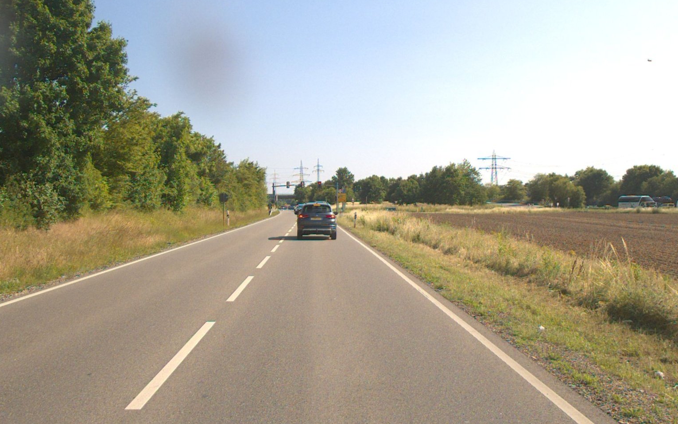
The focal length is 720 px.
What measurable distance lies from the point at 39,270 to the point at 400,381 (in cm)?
1109

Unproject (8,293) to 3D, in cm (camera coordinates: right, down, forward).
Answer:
(-581, 137, 1257)

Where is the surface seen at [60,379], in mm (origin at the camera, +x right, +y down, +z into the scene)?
(-2432, 1393, 6244)

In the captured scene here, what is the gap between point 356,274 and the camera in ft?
51.8

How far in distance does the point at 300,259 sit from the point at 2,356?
42.3 feet

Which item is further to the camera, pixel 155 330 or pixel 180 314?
pixel 180 314

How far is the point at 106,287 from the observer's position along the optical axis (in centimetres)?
1308

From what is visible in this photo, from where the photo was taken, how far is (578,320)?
33.0 ft

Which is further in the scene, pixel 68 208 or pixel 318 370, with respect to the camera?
pixel 68 208

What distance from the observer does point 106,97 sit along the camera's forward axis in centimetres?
2487

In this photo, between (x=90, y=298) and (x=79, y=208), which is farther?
(x=79, y=208)

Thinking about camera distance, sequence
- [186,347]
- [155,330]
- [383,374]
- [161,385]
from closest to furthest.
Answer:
[161,385] < [383,374] < [186,347] < [155,330]

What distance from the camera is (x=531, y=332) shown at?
860 centimetres

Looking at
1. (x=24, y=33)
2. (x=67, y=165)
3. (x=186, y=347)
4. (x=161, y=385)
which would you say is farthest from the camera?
(x=67, y=165)

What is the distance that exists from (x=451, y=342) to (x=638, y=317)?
3578mm

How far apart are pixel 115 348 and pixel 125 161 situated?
92.7 ft

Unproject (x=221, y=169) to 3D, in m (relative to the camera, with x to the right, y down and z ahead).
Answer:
(-11.64, -3.97, 70.81)

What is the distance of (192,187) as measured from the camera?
5521 centimetres

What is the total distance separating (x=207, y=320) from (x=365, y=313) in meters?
2.22

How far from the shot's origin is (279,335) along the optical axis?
8488 millimetres

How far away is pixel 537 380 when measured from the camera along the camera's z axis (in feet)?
20.9

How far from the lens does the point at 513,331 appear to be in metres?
8.95

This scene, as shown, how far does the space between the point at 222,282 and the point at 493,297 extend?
207 inches
